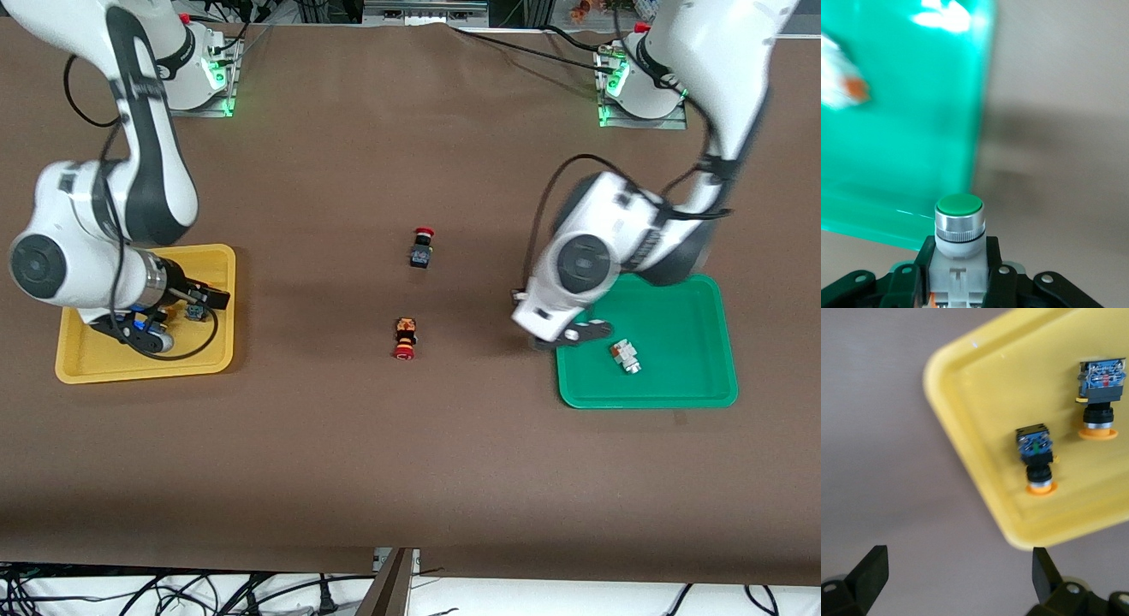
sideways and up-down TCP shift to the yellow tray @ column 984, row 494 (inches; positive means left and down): [-0.7, -0.4]
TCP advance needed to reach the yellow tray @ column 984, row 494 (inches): 5.1
